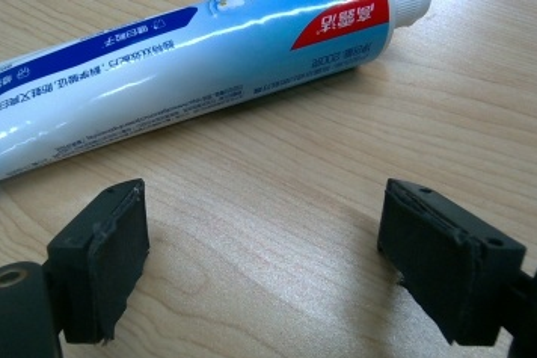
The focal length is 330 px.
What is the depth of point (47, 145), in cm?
10.7
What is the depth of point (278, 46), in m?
0.112
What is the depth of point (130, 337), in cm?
9.4
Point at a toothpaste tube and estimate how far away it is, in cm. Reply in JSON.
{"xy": [32, 109], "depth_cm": 10.5}
